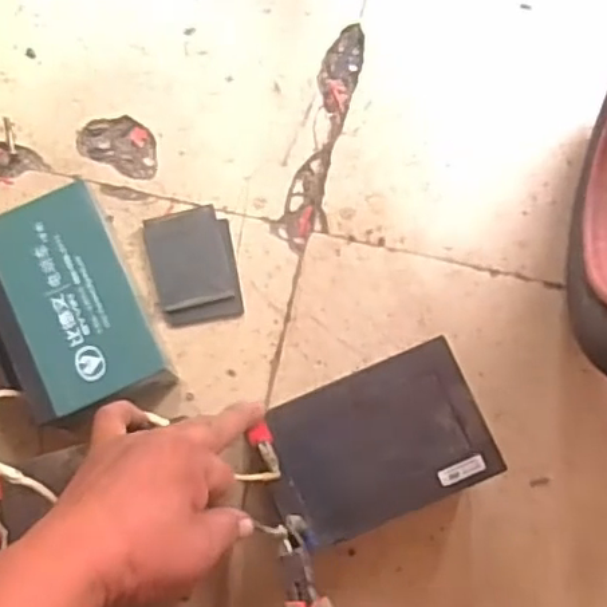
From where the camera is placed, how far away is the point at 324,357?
62.3 cm

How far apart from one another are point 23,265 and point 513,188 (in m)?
0.40

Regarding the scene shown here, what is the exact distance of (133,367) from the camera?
0.52 m

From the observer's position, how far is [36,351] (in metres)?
0.51

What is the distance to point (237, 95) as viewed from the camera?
656mm

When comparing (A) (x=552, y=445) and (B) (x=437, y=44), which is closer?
(A) (x=552, y=445)

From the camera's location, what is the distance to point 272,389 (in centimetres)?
61.5

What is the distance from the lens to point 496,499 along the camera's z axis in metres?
0.60

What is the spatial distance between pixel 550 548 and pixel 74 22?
579 millimetres

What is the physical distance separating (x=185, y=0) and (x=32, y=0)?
13.5cm

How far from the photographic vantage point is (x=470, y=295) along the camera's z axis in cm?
63.3

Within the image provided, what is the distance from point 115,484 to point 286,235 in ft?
0.98

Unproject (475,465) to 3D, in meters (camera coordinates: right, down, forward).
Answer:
(0.109, 0.106, 0.515)

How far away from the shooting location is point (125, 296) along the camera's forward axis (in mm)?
525

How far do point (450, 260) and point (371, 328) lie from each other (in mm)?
83

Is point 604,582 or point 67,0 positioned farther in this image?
point 67,0

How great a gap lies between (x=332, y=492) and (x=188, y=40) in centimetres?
39.9

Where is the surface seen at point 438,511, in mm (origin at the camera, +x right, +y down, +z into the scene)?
(102, 161, 606)

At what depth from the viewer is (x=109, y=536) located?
36.9cm

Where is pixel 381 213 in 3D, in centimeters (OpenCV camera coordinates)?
(6.0, -7.2, 64.2)
